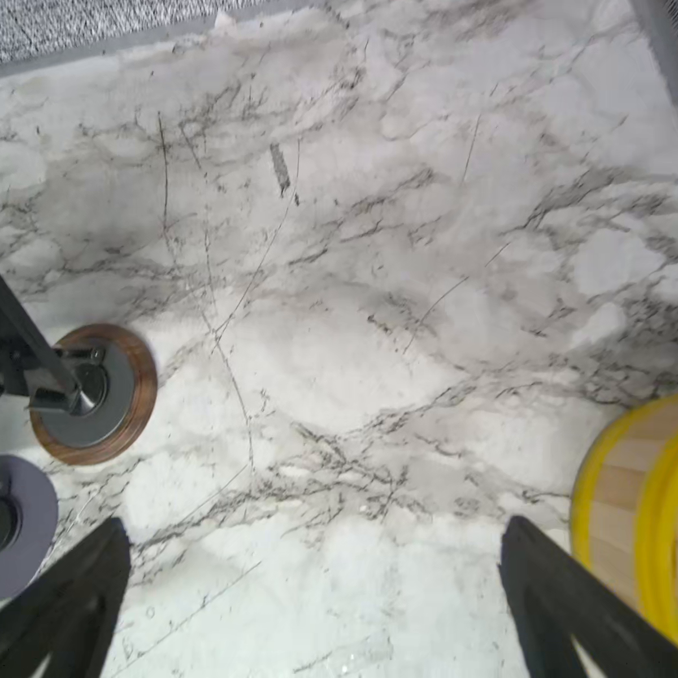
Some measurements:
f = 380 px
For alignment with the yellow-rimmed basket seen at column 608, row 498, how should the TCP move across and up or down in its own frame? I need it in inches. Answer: It's 6.0 in to the right and 2.9 in down.
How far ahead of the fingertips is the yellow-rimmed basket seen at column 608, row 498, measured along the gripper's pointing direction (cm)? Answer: It's 7.9 cm.
